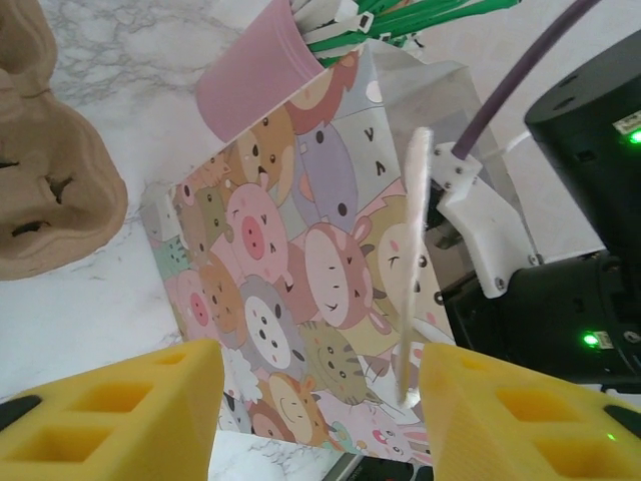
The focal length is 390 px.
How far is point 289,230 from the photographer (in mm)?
203

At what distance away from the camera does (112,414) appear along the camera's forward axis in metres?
0.060

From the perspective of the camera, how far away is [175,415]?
0.067m

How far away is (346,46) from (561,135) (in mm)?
226

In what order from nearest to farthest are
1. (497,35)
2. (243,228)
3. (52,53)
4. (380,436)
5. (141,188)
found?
(380,436) < (243,228) < (52,53) < (141,188) < (497,35)

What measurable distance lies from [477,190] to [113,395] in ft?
0.598

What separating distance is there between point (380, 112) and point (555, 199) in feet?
1.520

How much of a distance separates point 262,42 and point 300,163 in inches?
8.59

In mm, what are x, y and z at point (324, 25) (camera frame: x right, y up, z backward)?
(4, 167, -305)

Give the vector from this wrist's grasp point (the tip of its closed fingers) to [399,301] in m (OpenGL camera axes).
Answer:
(0.032, 0.004, -0.069)

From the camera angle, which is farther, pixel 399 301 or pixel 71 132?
pixel 71 132

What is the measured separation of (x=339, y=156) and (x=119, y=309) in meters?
0.249

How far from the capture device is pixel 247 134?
20.7 cm

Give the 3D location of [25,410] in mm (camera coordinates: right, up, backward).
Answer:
(-46, -27, -61)

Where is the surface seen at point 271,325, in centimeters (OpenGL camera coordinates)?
(-2.9, -5.3, -23.9)

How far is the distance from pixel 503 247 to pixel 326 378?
0.383 ft

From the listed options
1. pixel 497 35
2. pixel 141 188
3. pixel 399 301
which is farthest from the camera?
pixel 497 35

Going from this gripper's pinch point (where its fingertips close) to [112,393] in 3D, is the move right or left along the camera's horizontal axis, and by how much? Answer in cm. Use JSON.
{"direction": "left", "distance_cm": 3.9}

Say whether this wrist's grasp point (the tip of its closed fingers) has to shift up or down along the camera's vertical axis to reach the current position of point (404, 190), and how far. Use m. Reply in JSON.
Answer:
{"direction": "up", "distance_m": 0.048}

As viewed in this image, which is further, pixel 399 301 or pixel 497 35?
pixel 497 35

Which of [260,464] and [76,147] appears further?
[260,464]

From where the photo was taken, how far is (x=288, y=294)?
0.717 ft

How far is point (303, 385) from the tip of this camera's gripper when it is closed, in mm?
152

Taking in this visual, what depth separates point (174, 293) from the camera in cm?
33.5

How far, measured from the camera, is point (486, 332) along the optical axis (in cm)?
17.7

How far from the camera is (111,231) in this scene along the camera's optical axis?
0.857ft

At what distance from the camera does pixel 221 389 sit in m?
0.094
